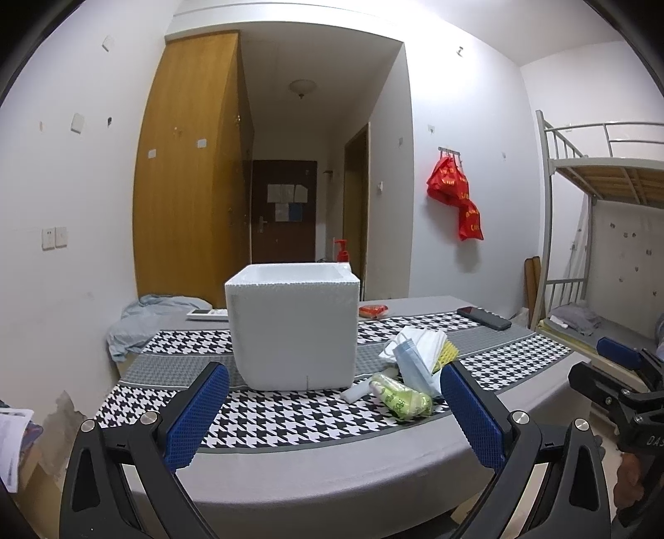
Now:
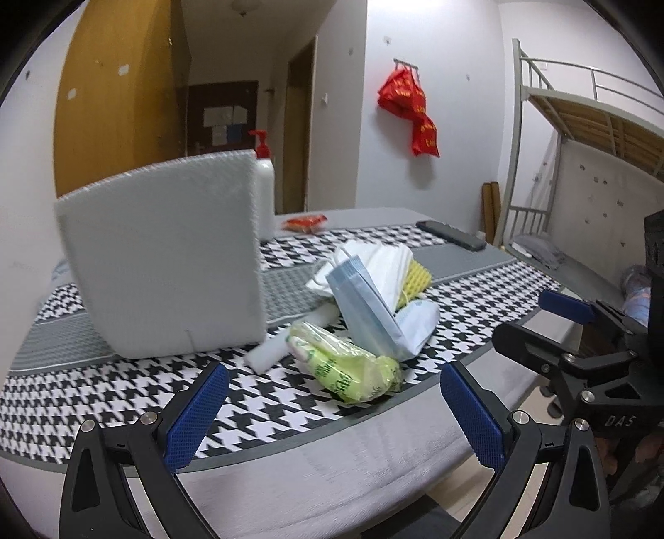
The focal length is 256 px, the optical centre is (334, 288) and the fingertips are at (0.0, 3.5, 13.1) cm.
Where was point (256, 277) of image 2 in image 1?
[354, 349]
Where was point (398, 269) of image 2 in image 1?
[436, 347]
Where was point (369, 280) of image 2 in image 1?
[417, 352]
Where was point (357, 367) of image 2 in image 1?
[408, 397]
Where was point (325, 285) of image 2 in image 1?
[391, 355]
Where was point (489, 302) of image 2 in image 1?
[501, 367]
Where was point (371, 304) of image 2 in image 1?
[417, 365]
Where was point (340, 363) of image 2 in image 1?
[398, 395]
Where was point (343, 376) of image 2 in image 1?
[400, 401]
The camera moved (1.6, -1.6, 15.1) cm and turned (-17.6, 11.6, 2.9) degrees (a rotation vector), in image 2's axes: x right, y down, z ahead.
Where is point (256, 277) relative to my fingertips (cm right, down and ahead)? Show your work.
Same point in image 1: (354, 349)
Lens distortion: small
With the camera's turn undone = (354, 349) rotated by (17.6, -11.6, -2.9) degrees = (303, 269)
Shift in x = 303 - 256 = 47 px
Pixels from centre = 303 - 334 = -31 px
Depth = (focal length * move right - pixels from centre * move ahead) / shift = (256 * 1.6 - (-31) * 15.1) / 47 = (409.6 - (-468.1)) / 47 = 877.7 / 47 = 18.7 cm
Right of the camera ~ -5.9 cm
Down from the camera ~ -0.8 cm
From the fingertips = (right, down, depth) - fingertips = (-5.9, -0.8, 18.7) - (0.0, 3.5, 13.1) = (-5.9, -4.3, 5.6) cm
Would the fingertips close on that exact spot? no
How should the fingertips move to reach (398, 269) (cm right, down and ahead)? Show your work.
Same point in image 1: (436, 347)
Lens distortion: too large to triangulate
Depth ~ 25.1 cm
Right of the camera ~ 6.4 cm
Down from the camera ~ -2.0 cm
From the fingertips = (right, down, depth) - fingertips = (6.4, -2.0, 25.1) - (0.0, 3.5, 13.1) = (6.4, -5.5, 12.0) cm
Would the fingertips close on that exact spot? no
